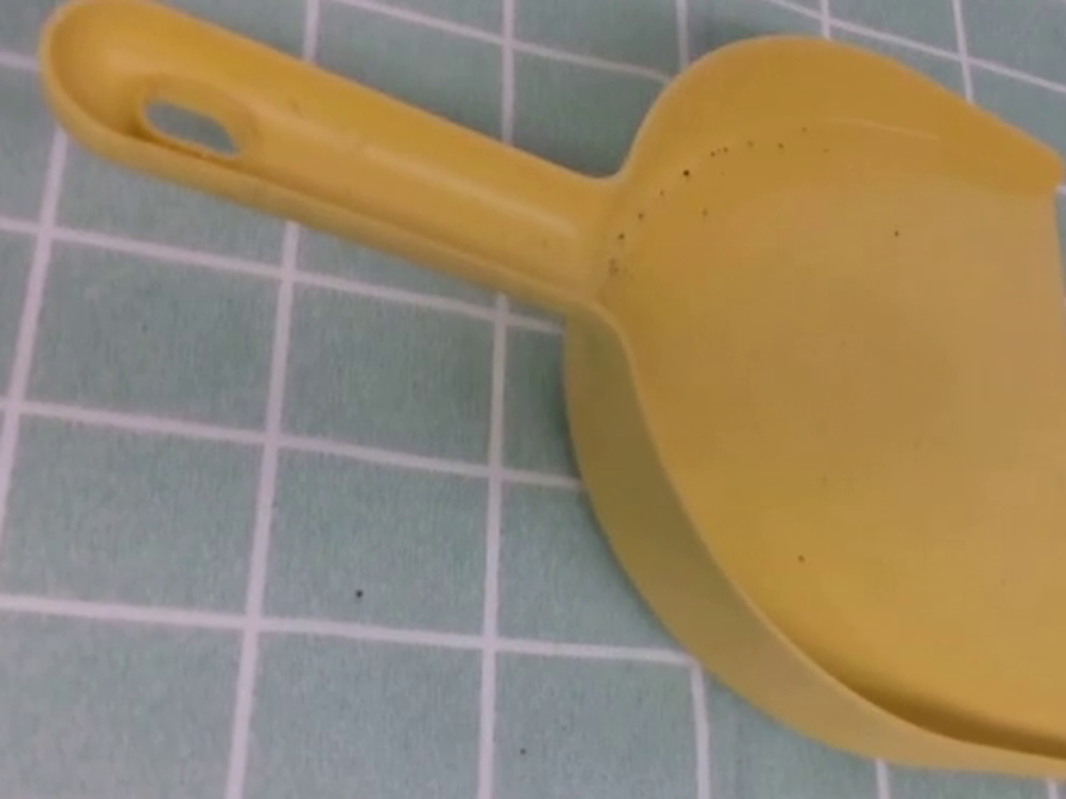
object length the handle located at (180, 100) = 11.1 cm
